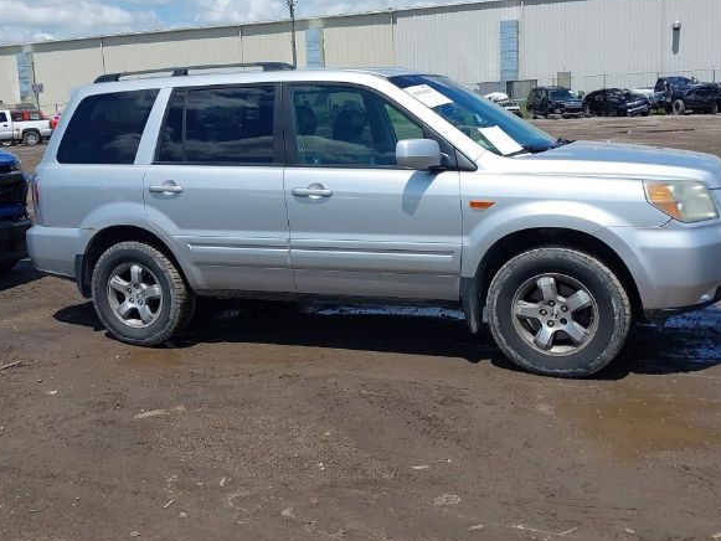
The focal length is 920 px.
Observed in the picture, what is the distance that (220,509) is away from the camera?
4.03m

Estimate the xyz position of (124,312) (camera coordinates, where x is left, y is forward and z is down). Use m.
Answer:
(1.71, 6.61, 0.30)

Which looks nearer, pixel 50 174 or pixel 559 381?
pixel 559 381

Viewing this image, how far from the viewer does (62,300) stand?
8.29m

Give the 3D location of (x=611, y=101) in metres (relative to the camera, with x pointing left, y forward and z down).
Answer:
(-12.29, 44.85, -8.31)

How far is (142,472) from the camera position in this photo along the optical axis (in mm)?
4458

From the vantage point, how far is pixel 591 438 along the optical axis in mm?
4653

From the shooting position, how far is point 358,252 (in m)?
5.84

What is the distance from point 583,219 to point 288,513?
2.47 m

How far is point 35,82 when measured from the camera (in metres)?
69.8

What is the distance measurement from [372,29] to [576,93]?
18.7 meters

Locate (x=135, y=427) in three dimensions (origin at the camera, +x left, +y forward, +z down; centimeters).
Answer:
(124, 505, 86)

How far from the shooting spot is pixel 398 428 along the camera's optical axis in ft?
16.0

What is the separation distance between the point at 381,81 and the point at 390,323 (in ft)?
6.57

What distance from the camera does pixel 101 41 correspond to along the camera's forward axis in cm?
6787

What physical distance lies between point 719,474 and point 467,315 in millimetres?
1919

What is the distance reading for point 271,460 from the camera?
14.9 ft

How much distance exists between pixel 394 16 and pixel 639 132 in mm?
34742

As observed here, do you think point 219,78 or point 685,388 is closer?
point 685,388

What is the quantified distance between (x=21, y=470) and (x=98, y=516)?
763 millimetres
